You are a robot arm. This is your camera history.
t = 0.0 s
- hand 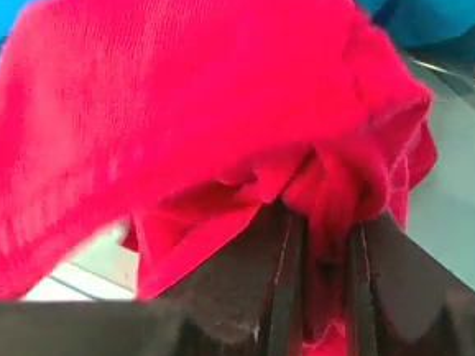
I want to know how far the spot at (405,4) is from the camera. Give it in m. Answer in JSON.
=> {"estimate_m": 0.367}
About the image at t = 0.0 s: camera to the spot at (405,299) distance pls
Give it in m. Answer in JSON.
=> {"estimate_m": 0.079}
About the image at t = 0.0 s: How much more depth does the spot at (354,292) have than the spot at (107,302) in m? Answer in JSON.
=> {"estimate_m": 0.050}
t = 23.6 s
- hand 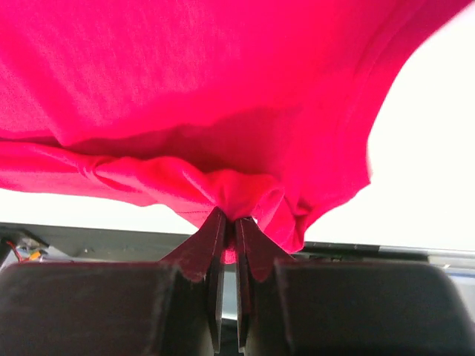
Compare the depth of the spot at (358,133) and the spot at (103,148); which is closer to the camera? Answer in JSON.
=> {"estimate": "spot at (358,133)"}
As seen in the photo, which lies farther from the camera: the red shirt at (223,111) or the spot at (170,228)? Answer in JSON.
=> {"estimate": "spot at (170,228)"}
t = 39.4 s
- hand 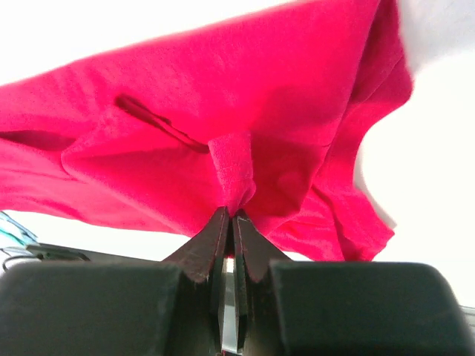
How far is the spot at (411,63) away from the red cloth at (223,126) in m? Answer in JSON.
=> {"estimate_m": 0.111}
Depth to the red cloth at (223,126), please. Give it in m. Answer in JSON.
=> {"estimate_m": 0.195}
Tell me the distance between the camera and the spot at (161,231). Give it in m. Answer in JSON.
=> {"estimate_m": 0.350}
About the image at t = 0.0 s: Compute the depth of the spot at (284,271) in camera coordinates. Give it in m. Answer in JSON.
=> {"estimate_m": 0.091}
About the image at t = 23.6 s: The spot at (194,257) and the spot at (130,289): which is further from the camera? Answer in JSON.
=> {"estimate": "spot at (194,257)"}
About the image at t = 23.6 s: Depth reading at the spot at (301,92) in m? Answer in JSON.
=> {"estimate_m": 0.170}
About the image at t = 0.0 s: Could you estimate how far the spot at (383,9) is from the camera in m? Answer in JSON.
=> {"estimate_m": 0.368}
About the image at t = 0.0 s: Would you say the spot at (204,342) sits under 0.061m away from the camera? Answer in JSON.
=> {"estimate": true}
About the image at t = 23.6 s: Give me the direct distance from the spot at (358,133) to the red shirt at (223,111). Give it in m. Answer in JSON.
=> {"estimate_m": 0.089}
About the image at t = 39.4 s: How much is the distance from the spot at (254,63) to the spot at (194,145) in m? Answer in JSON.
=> {"estimate_m": 0.083}
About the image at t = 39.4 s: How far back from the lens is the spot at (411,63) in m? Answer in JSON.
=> {"estimate_m": 0.138}
